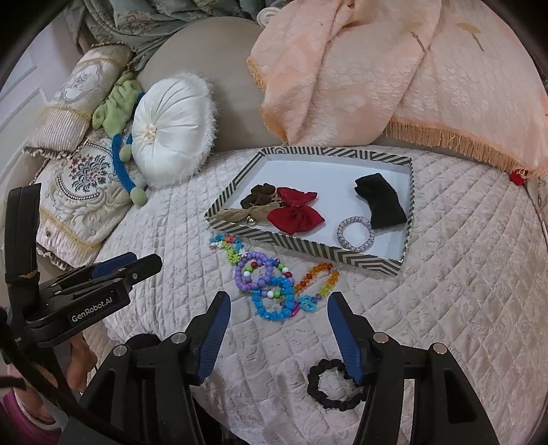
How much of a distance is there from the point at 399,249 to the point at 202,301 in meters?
0.29

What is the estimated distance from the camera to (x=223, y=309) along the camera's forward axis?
4.25 inches

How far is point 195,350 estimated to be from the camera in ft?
0.24

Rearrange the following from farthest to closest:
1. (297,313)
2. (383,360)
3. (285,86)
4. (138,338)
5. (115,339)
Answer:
(115,339) > (285,86) > (138,338) > (297,313) > (383,360)

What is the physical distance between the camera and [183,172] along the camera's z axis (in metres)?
0.55

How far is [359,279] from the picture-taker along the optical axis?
24.9 cm

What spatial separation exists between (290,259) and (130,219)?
1.918ft

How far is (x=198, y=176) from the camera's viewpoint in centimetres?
56.7

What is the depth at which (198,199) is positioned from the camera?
490 mm

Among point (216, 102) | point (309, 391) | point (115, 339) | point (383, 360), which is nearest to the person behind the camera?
point (383, 360)

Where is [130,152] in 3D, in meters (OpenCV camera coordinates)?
(-0.538, -0.337, 0.595)

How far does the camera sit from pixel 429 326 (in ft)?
0.59

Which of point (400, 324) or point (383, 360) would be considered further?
point (400, 324)

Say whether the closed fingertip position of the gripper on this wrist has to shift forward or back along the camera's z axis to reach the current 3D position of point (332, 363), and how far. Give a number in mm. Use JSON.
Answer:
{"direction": "forward", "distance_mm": 59}

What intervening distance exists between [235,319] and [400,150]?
465 millimetres

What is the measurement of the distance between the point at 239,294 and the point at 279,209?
136mm

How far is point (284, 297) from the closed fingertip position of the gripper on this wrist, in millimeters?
137

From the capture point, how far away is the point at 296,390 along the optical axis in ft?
0.62

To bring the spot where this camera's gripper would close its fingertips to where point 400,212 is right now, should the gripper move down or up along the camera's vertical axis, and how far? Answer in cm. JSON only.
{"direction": "up", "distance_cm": 7.9}

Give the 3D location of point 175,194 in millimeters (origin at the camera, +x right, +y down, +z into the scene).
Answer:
(-287, -139, 550)

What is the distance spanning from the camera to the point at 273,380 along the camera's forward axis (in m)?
0.20

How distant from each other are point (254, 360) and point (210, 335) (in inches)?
6.69

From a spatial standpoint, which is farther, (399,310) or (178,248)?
(178,248)

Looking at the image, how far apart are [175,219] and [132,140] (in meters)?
0.46

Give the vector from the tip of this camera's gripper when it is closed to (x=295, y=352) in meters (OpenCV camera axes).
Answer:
(0.021, 0.087, 0.087)

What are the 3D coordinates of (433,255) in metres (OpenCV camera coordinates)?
(0.215, 0.016, 0.229)

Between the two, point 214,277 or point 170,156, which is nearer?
point 214,277
